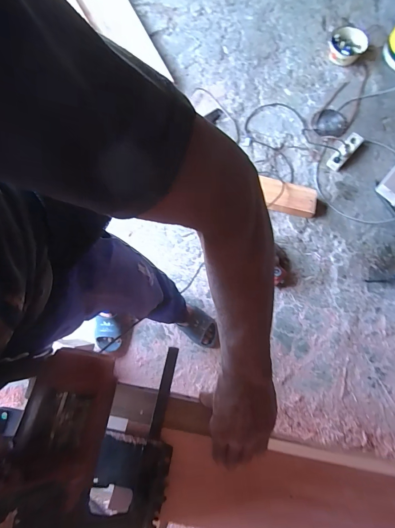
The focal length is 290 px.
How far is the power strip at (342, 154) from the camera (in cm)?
138.0
